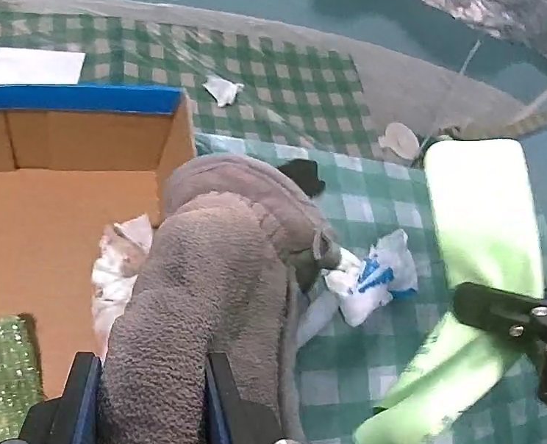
The distance of the surface at (18, 265) from the surface at (371, 109) is about 46.2in.
The distance of the surface at (128, 143) from the surface at (155, 106) is about 2.1in.
The direct distance between the surface at (0, 29) and the surface at (373, 110) works out to 40.4in.
When the surface at (128, 143) and the surface at (373, 110) are compared by distance to the camera, the closer is the surface at (128, 143).
Between the surface at (18, 265) and the surface at (0, 29), the more distant from the lens is the surface at (0, 29).
By my estimate, the surface at (155, 106) is 12.1in from the camera.
Ranking the surface at (371, 109) and the surface at (398, 279) by depth, the farther comes out as the surface at (371, 109).
